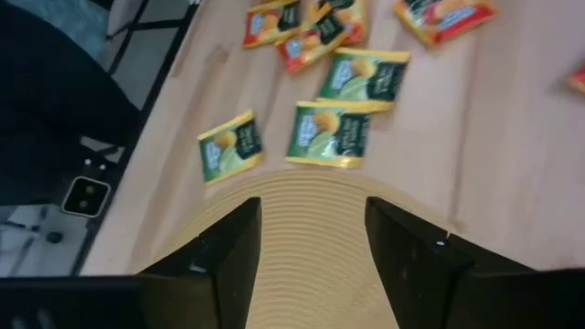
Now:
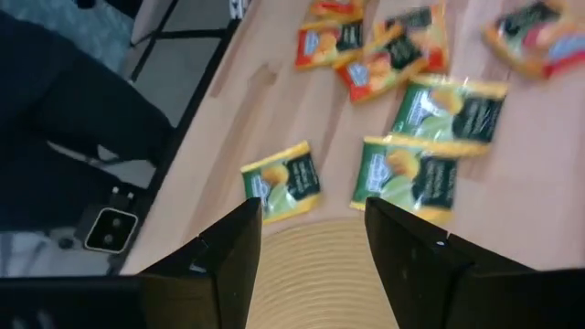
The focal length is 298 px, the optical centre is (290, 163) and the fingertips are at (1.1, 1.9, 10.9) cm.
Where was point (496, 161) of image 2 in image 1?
[399, 114]
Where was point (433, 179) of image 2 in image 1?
[349, 133]
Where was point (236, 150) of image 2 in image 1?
[193, 122]
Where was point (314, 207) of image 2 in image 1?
[257, 163]
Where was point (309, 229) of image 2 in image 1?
[253, 183]
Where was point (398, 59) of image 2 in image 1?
[325, 34]
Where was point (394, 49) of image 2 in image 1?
[323, 26]
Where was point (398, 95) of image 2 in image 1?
[325, 65]
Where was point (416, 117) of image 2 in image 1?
[338, 82]
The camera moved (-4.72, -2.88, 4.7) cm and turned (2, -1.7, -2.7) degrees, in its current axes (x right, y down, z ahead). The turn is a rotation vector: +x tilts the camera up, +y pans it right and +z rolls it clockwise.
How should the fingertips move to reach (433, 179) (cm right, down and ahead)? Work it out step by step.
Match in image 1: (349, 133)
Lens distortion: small
With the camera's turn undone = (349, 133) rotated by (-2, 1.7, 2.7) degrees = (359, 146)
Shift in x = 359 - 433 = -74 px
Pixels from centre = 359 - 290 = 69 px
Depth = (focal length * move right - pixels from centre * move ahead) / shift = (298 * (-4.72) - 69 * 4.7) / (-74) = (-1406.56 - 324.3) / (-74) = -1730.86 / (-74) = 23.4 cm
Right of the camera ≈ 11.4 cm
Down from the camera ≈ 1.2 cm
Offset = (right, down, depth) - fingertips = (11.4, 1.2, 23.4) - (1.1, 1.9, 10.9) = (10.3, -0.7, 12.5) cm
Between the fingers? no
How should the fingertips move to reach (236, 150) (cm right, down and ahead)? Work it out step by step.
Match in image 1: (193, 122)
Lens distortion: small
With the camera's turn undone = (193, 122) rotated by (-2, 1.7, 2.7) degrees = (205, 129)
Shift in x = 205 - 236 = -31 px
Pixels from centre = 205 - 290 = -85 px
Depth = (focal length * move right - pixels from centre * move ahead) / shift = (298 * (-4.72) - (-85) * 4.7) / (-31) = (-1406.56 - (-399.5)) / (-31) = -1007.06 / (-31) = 32.5 cm
Right of the camera = (x - centre x) * depth / focal length = (236 - 290) * 32.5 / 298 = -5.9 cm
Down from the camera = (y - centre y) * depth / focal length = (150 - 163) * 32.5 / 298 = -1.4 cm
Offset = (right, down, depth) - fingertips = (-5.9, -1.4, 32.5) - (1.1, 1.9, 10.9) = (-7.0, -3.3, 21.6) cm
Between the fingers? no
